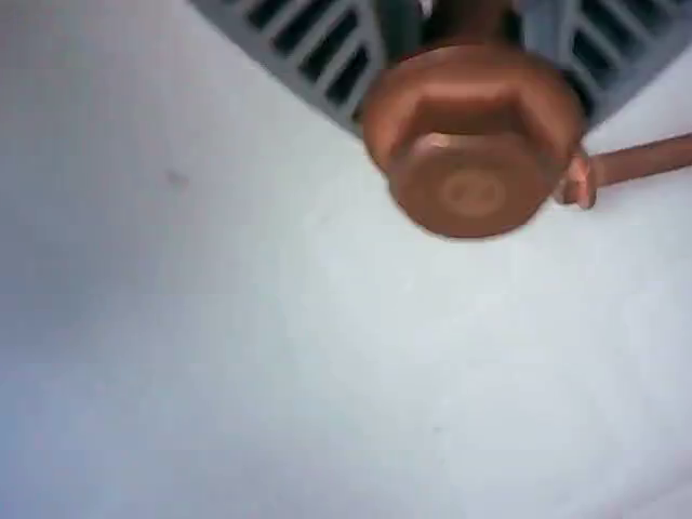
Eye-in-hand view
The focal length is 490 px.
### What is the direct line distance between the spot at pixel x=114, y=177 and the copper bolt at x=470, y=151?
About 294 mm

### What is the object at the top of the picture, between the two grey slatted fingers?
It is a copper-coloured bolt with a hexagonal head.

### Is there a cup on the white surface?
No, there is no cup.

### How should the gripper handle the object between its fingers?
Keep a firm, even grip on it so it doesn't slip or twist, and lower it gently when putting it down.

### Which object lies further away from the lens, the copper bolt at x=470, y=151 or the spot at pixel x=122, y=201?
The spot at pixel x=122, y=201

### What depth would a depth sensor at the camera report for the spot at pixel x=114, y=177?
About 312 mm

